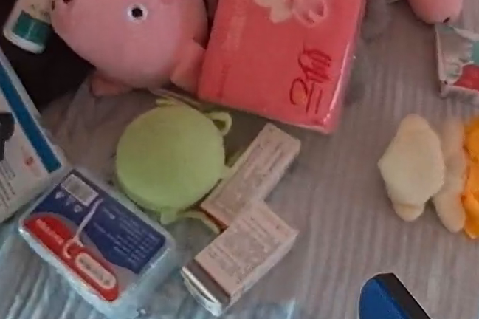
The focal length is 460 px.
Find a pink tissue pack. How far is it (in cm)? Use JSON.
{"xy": [291, 1], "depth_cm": 26.2}
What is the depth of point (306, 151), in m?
0.30
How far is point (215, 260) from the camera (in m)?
0.24
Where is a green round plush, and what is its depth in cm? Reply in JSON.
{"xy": [168, 164], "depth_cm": 26.3}
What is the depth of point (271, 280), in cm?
25.6
